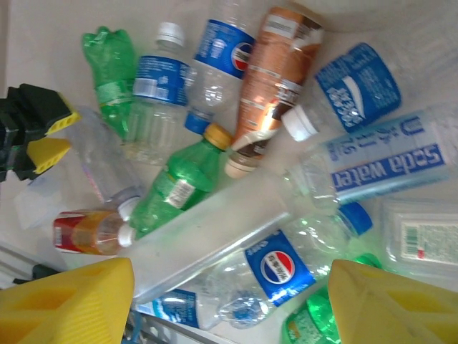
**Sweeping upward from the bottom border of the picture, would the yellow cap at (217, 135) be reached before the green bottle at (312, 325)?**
no

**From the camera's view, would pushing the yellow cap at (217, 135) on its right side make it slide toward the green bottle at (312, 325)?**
no

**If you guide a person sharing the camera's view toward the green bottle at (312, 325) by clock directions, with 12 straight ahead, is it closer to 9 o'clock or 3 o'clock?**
3 o'clock

